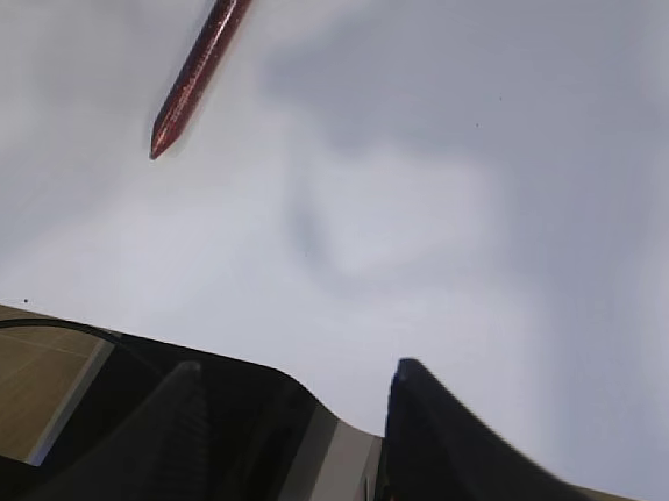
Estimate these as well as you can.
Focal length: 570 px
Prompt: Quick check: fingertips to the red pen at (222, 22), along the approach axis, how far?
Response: around 20.2 cm

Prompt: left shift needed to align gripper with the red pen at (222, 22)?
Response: yep

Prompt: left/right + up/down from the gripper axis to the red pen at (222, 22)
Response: left 3.0 cm and up 6.2 cm

